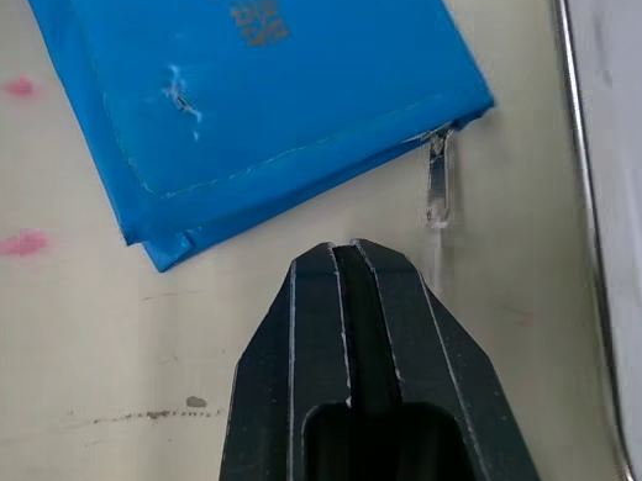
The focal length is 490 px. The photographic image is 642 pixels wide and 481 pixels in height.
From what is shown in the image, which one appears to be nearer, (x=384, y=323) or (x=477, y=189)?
(x=384, y=323)

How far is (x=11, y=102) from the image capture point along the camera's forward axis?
105 mm

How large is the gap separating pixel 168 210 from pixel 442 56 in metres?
0.068

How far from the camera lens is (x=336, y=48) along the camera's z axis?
4.03 inches

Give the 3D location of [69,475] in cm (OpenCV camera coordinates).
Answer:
(-5.2, 4.9, 9.9)

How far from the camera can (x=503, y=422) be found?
0.058 metres

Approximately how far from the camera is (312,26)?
4.04 inches

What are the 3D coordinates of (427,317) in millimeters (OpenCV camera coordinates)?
(15, 11, 69)

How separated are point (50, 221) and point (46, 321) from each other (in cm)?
2.2

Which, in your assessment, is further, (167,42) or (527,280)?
(527,280)

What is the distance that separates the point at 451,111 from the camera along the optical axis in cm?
10.4

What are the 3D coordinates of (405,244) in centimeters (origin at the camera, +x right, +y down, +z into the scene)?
(2.0, 0.1, 11.6)

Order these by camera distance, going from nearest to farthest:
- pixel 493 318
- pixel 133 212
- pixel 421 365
pixel 421 365 → pixel 133 212 → pixel 493 318

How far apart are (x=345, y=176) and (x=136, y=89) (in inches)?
1.85

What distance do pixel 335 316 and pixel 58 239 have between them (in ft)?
0.225

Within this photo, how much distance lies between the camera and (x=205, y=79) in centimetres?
9.6

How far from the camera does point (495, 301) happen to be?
0.117 metres

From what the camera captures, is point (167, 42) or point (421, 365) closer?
point (421, 365)

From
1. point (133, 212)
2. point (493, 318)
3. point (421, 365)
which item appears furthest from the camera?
point (493, 318)

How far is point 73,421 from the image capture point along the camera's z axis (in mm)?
100

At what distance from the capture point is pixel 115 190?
0.089 m

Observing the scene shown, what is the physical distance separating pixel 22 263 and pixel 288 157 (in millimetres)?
62

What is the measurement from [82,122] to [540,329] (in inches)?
4.35
